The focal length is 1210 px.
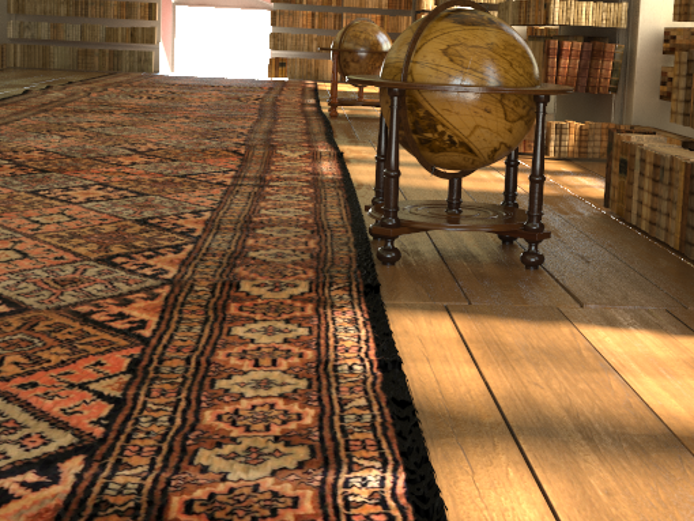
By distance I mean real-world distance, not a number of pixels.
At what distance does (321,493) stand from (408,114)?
11.5 feet

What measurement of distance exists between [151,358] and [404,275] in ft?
6.80

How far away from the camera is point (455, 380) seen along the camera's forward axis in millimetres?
4363

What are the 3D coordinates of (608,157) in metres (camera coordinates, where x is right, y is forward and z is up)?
(1.91, 8.65, 0.75)

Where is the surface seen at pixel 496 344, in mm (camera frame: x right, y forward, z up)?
(604, 4881, -341)

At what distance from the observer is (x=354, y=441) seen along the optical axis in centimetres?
362

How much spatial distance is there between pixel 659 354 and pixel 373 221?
336 cm

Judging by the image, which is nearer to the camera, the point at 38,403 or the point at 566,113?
the point at 38,403

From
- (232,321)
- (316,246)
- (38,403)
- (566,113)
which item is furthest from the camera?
(566,113)

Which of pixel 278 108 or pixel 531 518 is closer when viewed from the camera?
pixel 531 518

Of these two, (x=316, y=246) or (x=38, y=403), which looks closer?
(x=38, y=403)

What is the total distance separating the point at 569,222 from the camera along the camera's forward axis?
26.9 feet

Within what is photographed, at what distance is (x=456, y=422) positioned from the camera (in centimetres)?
389

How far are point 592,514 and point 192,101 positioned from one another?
1647cm

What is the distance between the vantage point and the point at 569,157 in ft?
40.7

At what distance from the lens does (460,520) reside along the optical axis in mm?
3122

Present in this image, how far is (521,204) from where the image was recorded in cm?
899

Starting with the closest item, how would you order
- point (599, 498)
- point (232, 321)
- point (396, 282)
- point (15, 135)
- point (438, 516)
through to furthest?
point (438, 516) < point (599, 498) < point (232, 321) < point (396, 282) < point (15, 135)

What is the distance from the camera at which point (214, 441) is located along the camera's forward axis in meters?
3.58

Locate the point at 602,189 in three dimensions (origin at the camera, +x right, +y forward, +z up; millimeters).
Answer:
(2165, 10097, 597)

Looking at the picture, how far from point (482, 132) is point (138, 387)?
9.47 feet

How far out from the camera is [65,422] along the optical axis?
12.2ft

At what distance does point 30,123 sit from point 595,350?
10.4 meters
